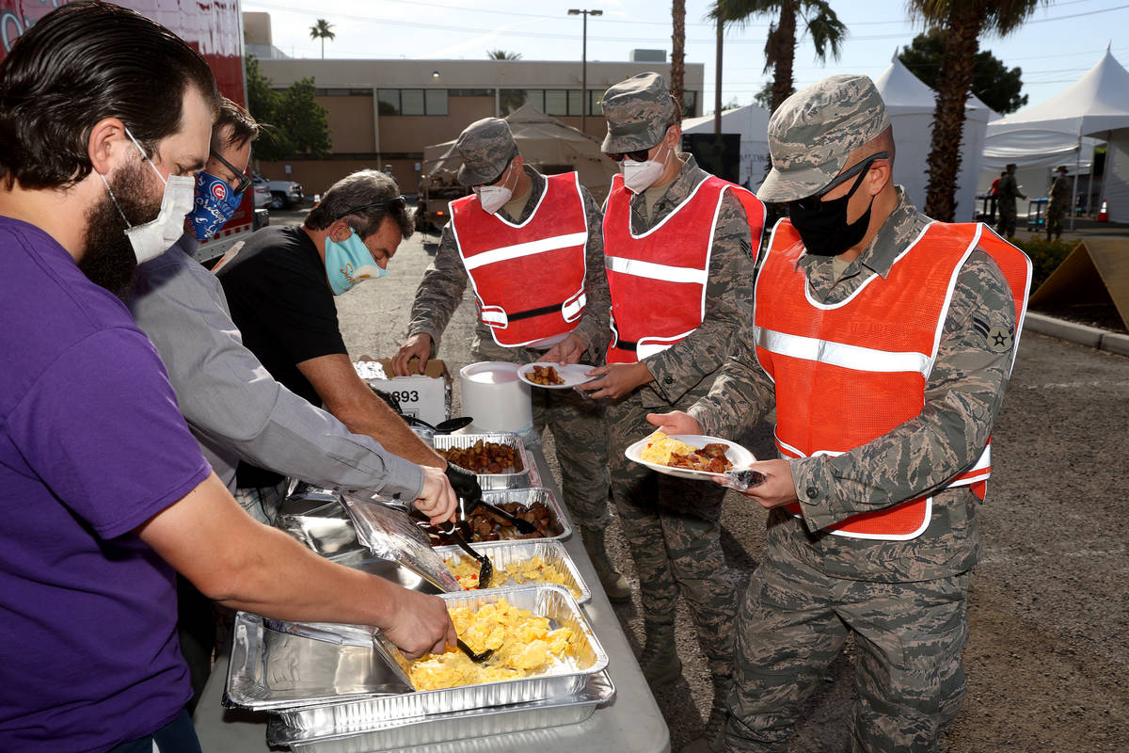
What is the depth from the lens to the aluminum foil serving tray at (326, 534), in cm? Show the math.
Edges: (292, 501), (363, 549)
Physical span across the view: about 25.3 cm
Span in the image = sqrt((363 - 292)^2 + (549 - 501)^2) = 86 px
Focal length: about 770 px
Distance from the camera = focal length * physical span / span in the image = 770 * 25.3 / 86 = 226.5 cm
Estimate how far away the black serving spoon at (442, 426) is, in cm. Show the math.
Edges: (403, 418), (473, 419)
Physical span across the view: about 30.2 cm
Span in the image = sqrt((473 - 403)^2 + (419 - 418)^2) = 70 px
Distance from the camera = focal length * physical span / span in the image = 770 * 30.2 / 70 = 332.2 cm
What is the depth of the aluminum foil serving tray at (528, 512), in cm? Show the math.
Edges: (485, 516), (567, 515)
Physical span across the view: about 28.0 cm
Span in the image = sqrt((567 - 485)^2 + (516 - 515)^2) = 82 px
Distance from the camera = focal length * physical span / span in the image = 770 * 28.0 / 82 = 262.9 cm
